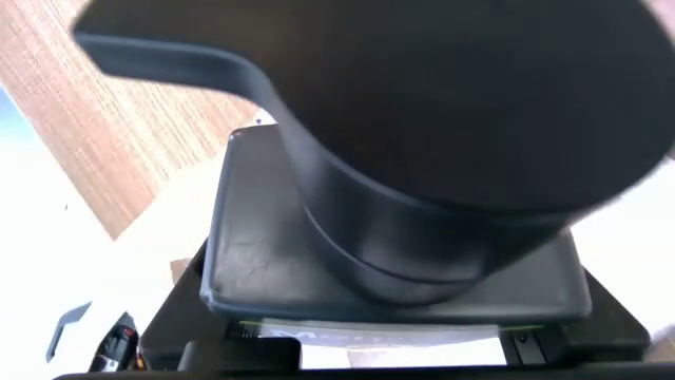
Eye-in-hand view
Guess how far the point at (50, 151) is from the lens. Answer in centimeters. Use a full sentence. The point at (50, 151) has a depth from the camera of 29.5 centimeters.
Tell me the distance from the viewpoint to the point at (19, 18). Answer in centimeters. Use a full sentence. In camera coordinates, the point at (19, 18) has a depth of 28.8 centimeters.
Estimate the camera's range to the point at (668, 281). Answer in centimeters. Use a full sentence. In camera coordinates, the point at (668, 281) has a depth of 28.8 centimeters.
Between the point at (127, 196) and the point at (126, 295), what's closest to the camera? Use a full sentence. Between the point at (127, 196) and the point at (126, 295), the lens is nearest to the point at (126, 295).
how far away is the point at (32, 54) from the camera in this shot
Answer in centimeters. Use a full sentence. The estimated depth of the point at (32, 54) from the camera is 28.9 centimeters.
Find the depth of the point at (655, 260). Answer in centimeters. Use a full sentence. In camera coordinates, the point at (655, 260) has a depth of 28.7 centimeters.
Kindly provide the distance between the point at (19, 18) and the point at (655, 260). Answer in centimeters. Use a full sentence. The distance from the point at (19, 18) to the point at (655, 260) is 57.2 centimeters.
